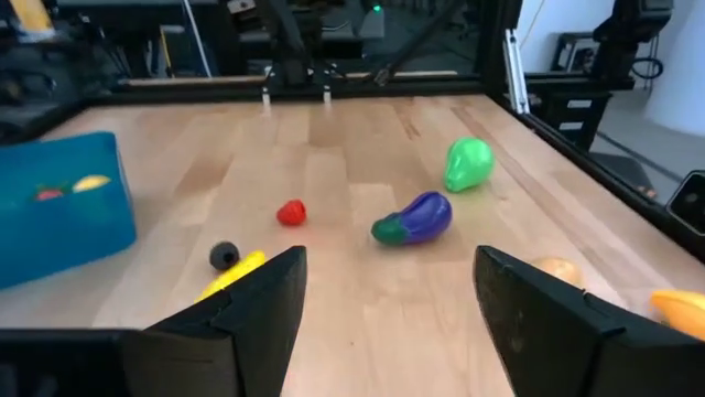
If someone meant to list the purple eggplant and the small yellow fruit near (566, 266) from right to left but mistakenly went left to right, which would they name first, the purple eggplant or the small yellow fruit near (566, 266)? Return JSON.
Answer: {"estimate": "the purple eggplant"}
Suppose the small yellow fruit near (566, 266) and the purple eggplant swapped spots. In the image, which side of the small yellow fruit near (566, 266) would the purple eggplant then be on: left or right? Return JSON.
Answer: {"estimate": "right"}
